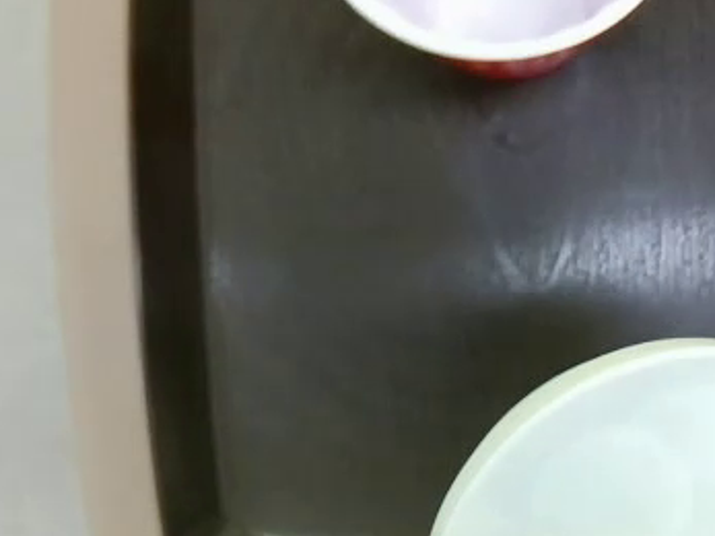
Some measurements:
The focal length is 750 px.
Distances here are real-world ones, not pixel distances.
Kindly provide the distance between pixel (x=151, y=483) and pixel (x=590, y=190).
21.9 cm.

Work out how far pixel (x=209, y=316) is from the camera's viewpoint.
30.1 cm.

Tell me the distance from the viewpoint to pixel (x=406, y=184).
28.6 cm.

